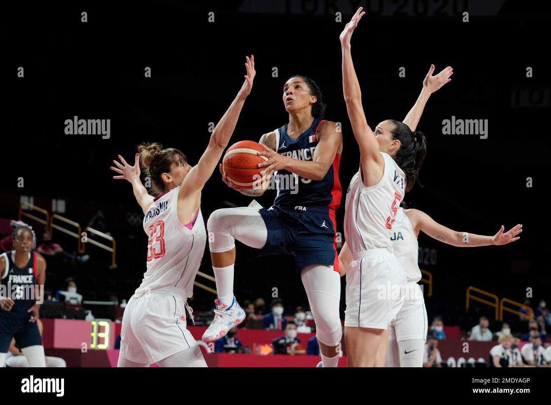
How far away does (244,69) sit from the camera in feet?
62.4

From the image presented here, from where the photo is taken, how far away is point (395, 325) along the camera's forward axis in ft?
17.4

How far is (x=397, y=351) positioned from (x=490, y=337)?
1028 centimetres

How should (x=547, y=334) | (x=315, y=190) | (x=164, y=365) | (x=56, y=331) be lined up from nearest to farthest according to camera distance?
(x=164, y=365) < (x=315, y=190) < (x=56, y=331) < (x=547, y=334)

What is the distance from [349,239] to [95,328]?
263 inches

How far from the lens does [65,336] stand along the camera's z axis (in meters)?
10.4

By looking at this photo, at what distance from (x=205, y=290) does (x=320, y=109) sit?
1223 centimetres

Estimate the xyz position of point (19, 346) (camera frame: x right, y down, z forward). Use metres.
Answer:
(-3.04, 1.71, 7.83)

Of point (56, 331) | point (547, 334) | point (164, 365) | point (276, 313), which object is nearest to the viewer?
point (164, 365)

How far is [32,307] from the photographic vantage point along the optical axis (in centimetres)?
775

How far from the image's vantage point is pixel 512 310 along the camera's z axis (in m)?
20.3

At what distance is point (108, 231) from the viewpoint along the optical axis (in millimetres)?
19781

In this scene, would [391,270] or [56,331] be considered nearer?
[391,270]

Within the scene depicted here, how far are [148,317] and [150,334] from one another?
12 cm

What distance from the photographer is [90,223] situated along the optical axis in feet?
66.8

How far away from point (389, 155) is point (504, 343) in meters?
8.51

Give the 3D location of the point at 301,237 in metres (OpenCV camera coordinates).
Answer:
(0.20, 0.26, 4.89)

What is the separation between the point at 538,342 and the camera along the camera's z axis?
13.2 metres

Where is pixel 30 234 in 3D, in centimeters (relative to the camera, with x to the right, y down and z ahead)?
(-296, 38, 795)

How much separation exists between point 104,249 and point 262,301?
5.72m

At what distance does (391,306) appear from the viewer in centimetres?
451

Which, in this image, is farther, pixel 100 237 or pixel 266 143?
pixel 100 237

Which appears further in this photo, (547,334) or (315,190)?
(547,334)
